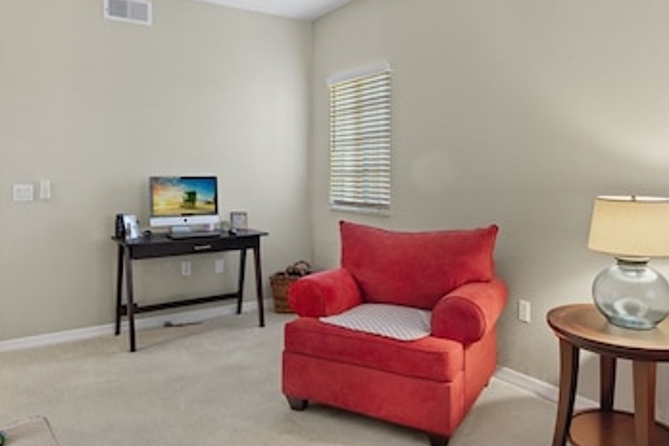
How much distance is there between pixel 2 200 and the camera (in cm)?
381

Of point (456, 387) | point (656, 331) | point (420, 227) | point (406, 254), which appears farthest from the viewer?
point (420, 227)

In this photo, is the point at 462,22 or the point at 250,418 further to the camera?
the point at 462,22

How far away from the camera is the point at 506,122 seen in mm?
3087

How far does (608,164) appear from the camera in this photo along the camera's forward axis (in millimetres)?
2558

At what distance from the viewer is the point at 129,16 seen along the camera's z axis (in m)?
4.08

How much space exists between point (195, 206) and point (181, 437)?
2.13 meters

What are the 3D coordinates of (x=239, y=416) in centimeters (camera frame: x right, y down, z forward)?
(-48, 98, 282)

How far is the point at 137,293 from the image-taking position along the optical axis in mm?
4316

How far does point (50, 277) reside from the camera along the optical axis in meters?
4.02

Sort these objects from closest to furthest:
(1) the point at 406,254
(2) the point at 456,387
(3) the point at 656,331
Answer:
(3) the point at 656,331, (2) the point at 456,387, (1) the point at 406,254

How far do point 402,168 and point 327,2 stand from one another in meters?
1.65

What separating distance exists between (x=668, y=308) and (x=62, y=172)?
3.93 m

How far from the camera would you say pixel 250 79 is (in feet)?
15.4

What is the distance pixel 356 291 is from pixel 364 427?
0.74m

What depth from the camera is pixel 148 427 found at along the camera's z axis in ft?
8.91

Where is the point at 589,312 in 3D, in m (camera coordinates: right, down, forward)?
(1.15, 0.39, 2.34)

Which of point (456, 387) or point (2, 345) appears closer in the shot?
point (456, 387)

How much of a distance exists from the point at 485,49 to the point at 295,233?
2.58 metres

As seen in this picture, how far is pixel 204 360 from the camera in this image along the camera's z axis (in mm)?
3619

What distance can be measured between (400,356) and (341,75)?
2.81m

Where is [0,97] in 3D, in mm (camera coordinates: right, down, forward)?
(-2336, -903, 3727)
